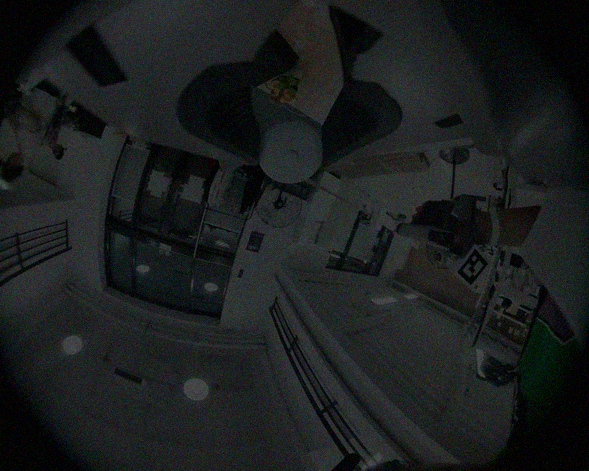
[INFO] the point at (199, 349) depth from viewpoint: 9.8 feet
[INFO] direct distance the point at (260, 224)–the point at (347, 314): 9.0 feet
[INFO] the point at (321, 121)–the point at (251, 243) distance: 9.5 feet
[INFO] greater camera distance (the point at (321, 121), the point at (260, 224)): the point at (260, 224)
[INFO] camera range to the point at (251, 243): 10.3 feet
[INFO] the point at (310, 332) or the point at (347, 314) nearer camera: the point at (310, 332)
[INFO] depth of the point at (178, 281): 9.8 feet
